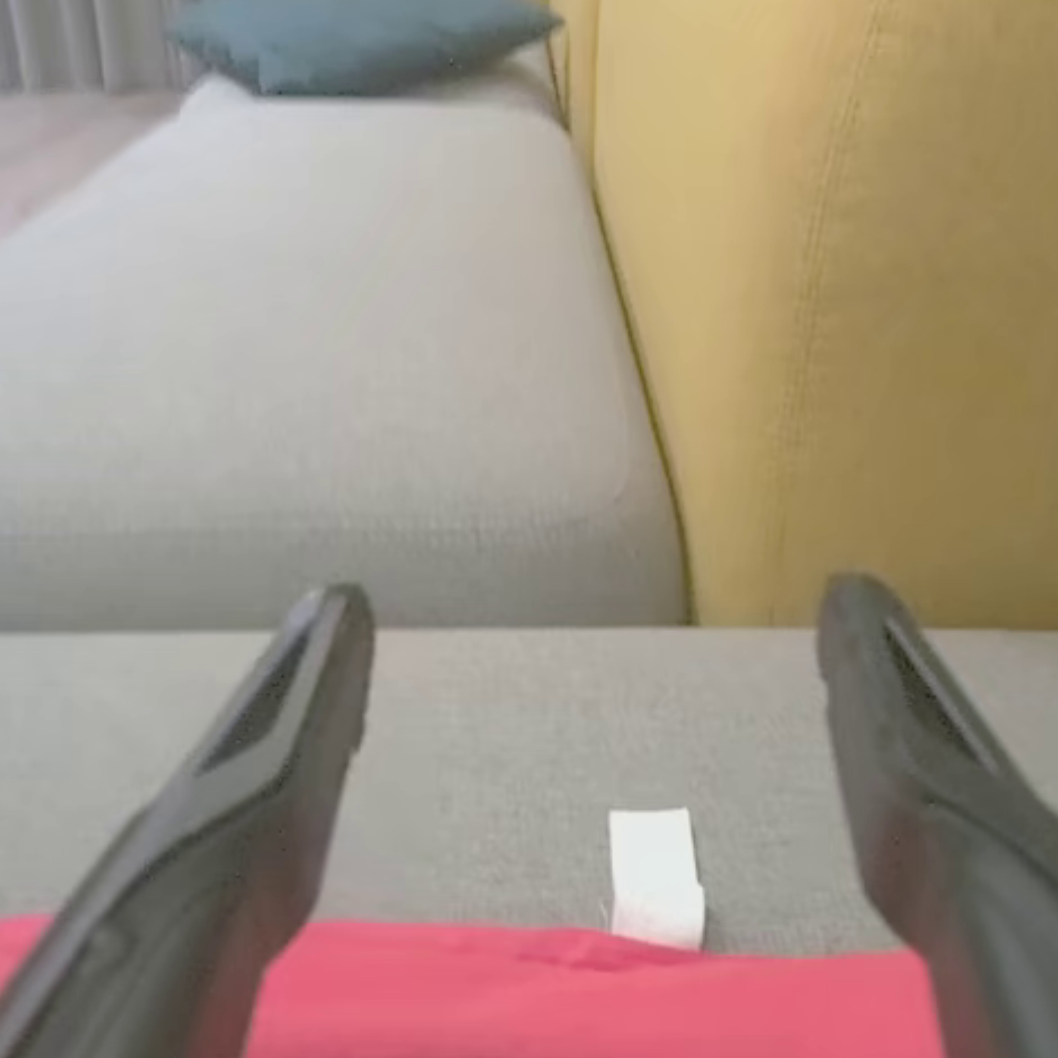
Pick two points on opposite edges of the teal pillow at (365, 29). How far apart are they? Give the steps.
Real span ≈ 51.4 cm
Edge pixels: (195, 54), (540, 5)
Span in pixels = sqrt((540 - 195)^2 + (54 - 5)^2) = 348 px
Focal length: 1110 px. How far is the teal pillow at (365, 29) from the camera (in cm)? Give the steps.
Depth = focal length * real span / span in pixels = 1110 * 51.4 / 348 = 163.9 cm
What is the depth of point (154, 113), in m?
3.12
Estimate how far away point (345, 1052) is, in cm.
25.2
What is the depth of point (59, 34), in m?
3.37
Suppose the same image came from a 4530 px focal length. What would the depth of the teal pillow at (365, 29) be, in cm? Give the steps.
Depth = focal length * real span / span in pixels = 4530 * 51.4 / 348 = 669.1 cm
